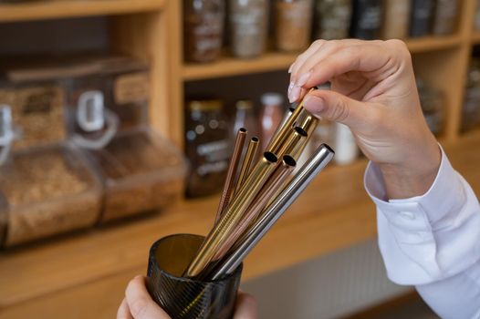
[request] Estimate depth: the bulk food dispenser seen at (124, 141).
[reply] about 1.87 m
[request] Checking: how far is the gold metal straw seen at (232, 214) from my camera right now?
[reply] about 0.82 m
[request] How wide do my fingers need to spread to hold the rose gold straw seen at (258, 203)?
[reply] about 0.01 m
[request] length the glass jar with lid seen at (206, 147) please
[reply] about 0.19 m
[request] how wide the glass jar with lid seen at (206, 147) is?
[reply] about 0.09 m
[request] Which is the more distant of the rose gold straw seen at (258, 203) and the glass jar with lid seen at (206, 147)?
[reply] the glass jar with lid
